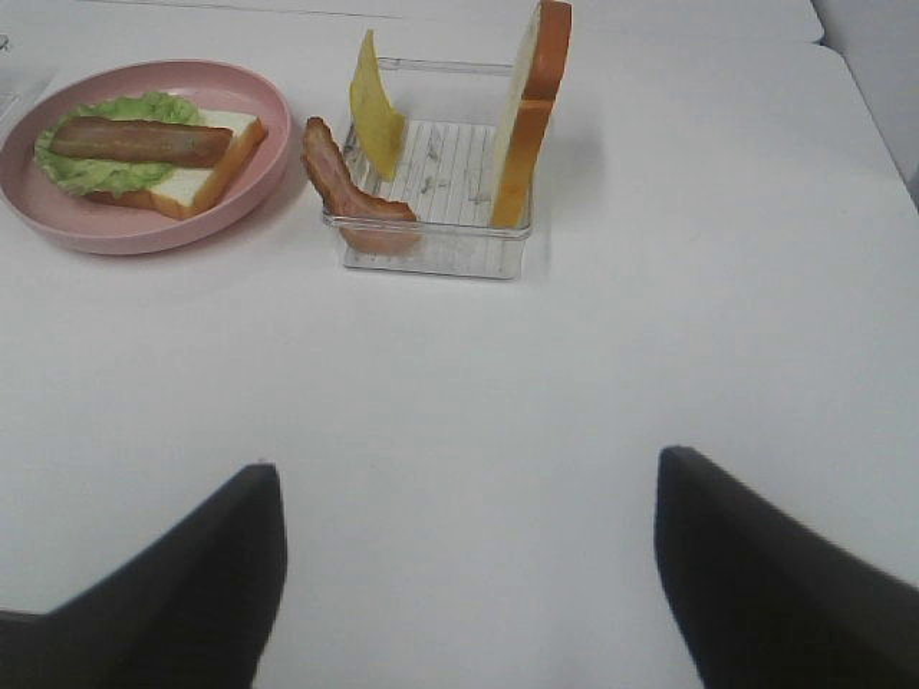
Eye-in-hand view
Is the bread slice at pixel column 537, row 72 right of the gripper or left of it? Reply in plain English.
The answer is right.

In the image seen by the wrist camera, must the arm shift upward or downward to aim at the bread slice at pixel column 537, row 72? Reply in plain English.
Move up in the image.

Along the gripper's pointing direction, would the bread slice at pixel column 537, row 72 lie beyond a 15 centimetres advance? Answer yes or no.
yes

